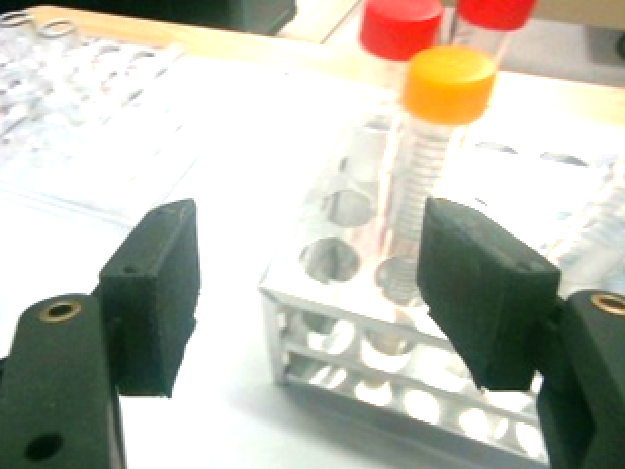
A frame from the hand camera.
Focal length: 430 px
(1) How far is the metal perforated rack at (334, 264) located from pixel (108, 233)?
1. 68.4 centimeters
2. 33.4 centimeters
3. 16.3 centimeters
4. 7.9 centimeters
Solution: 3.
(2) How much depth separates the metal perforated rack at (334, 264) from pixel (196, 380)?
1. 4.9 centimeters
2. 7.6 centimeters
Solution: 1.
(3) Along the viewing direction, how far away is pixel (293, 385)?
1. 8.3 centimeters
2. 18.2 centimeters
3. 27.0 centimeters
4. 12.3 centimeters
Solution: 2.
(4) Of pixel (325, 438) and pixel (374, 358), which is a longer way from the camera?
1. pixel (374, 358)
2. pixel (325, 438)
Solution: 2.
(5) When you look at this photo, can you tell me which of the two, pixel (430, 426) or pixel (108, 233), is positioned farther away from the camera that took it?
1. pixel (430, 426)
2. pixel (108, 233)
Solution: 2.
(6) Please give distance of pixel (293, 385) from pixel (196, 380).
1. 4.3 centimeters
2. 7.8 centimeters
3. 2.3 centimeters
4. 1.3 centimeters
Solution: 1.
